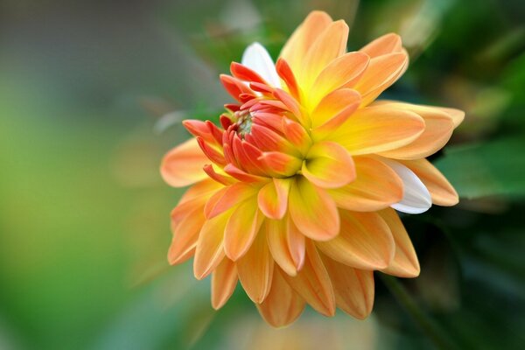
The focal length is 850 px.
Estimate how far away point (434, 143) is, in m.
0.258
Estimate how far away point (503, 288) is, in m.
0.341
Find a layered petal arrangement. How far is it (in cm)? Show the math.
Position in the image: (308, 177)
Edges: (216, 308), (395, 35)
Size in pixels = √((395 − 216)² + (308 − 35)²) = 326 px
True size ≈ 10.1 cm
Depth = focal length × true size / size in pixels = 850 × 10.1 / 326 = 26.3 cm
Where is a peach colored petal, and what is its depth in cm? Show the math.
Position in the image: (378, 130)
Edges: (326, 138), (423, 123)
Size in pixels = √((423 − 326)² + (138 − 123)²) = 98 px
True size ≈ 3.0 cm
Depth = focal length × true size / size in pixels = 850 × 3.0 / 98 = 26.0 cm
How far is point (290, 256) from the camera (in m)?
0.254
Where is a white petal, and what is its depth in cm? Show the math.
Position in the image: (410, 191)
Edges: (393, 160), (422, 212)
Size in pixels = √((422 − 393)² + (212 − 160)²) = 60 px
True size ≈ 1.8 cm
Depth = focal length × true size / size in pixels = 850 × 1.8 / 60 = 25.5 cm
